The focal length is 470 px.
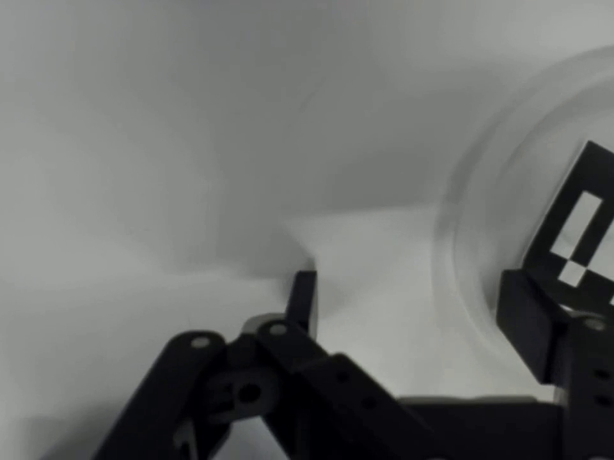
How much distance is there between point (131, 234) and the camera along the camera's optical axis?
0.159m

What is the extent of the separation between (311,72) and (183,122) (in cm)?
4.4

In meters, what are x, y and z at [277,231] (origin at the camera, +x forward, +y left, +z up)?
(0.161, 0.010, -0.001)

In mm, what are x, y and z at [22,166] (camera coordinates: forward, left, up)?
(152, 90, 20)

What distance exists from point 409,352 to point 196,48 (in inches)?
5.03

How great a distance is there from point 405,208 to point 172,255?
0.081 meters

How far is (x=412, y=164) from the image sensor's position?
157 millimetres

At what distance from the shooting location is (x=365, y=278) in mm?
166

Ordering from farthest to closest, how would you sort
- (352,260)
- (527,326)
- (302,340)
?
(352,260) > (527,326) > (302,340)

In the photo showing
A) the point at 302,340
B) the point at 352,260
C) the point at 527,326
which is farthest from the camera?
the point at 352,260

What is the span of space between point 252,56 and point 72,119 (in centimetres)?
5.9

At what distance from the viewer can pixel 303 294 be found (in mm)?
141

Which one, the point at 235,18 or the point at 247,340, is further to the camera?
the point at 235,18

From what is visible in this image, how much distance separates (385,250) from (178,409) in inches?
3.68

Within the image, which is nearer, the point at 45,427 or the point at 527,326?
the point at 527,326

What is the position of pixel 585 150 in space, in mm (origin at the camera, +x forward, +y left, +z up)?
(158, -96, 28)

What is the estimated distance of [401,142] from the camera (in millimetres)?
156

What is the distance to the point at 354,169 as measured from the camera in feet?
0.515

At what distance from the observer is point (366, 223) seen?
16.1cm

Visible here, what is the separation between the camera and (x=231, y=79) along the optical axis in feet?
0.488

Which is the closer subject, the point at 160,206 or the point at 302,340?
the point at 302,340

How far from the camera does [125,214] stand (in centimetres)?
15.7

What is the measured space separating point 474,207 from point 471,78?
1.69 inches
